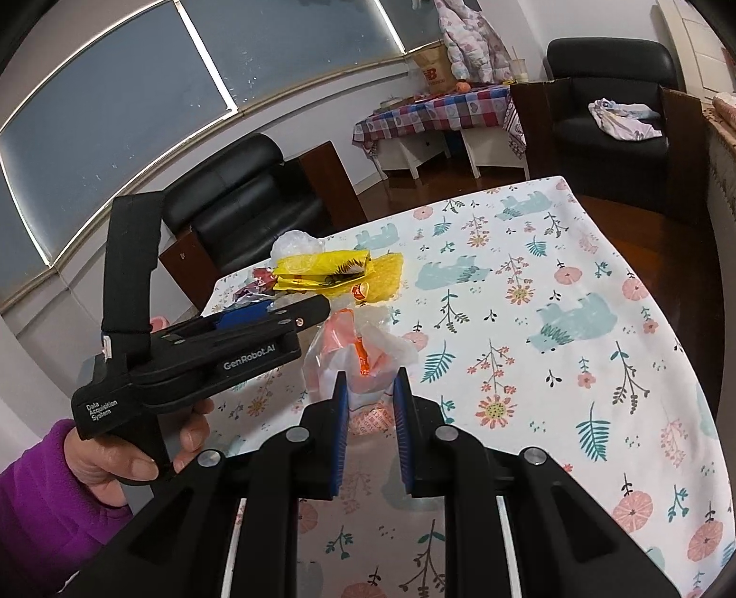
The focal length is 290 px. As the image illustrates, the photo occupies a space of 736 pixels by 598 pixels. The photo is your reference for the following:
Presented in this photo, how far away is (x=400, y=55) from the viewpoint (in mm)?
1899

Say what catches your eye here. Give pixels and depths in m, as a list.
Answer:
- orange-and-white plastic bag [365, 351]: 0.137 m

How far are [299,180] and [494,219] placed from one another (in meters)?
1.185

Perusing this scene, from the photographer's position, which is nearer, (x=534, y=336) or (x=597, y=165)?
(x=534, y=336)

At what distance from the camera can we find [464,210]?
29.9cm

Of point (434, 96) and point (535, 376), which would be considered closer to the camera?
point (535, 376)

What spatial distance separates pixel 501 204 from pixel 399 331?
187mm

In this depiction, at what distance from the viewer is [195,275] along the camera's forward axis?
1.039m

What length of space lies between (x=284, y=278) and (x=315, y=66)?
7.107 feet

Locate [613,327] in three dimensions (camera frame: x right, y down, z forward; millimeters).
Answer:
(152, 17, 133)

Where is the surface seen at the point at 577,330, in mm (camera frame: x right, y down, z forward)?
(130, 19, 147)

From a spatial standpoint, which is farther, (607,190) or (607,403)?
(607,190)

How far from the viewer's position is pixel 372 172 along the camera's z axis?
221.2 centimetres

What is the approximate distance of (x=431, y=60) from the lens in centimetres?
137.4

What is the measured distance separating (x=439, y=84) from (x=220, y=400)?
80.24 inches

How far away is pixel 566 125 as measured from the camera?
34.03 inches

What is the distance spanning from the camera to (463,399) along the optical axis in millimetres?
153

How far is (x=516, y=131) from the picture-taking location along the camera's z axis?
108.0 centimetres
